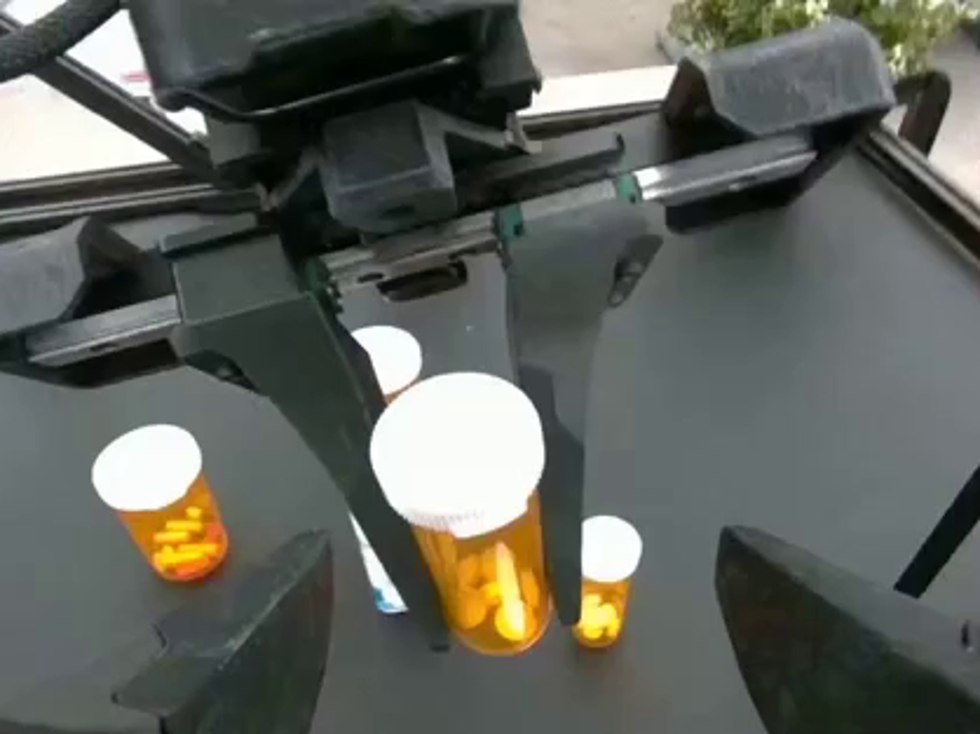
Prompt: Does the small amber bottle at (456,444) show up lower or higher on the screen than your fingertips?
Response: higher

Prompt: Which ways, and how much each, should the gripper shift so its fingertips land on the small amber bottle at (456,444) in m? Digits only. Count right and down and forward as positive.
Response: -0.010, -0.014, 0.008

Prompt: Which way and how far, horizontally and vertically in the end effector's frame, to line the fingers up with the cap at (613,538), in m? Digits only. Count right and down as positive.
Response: 0.052, 0.088

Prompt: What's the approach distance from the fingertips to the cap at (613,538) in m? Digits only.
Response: 0.164

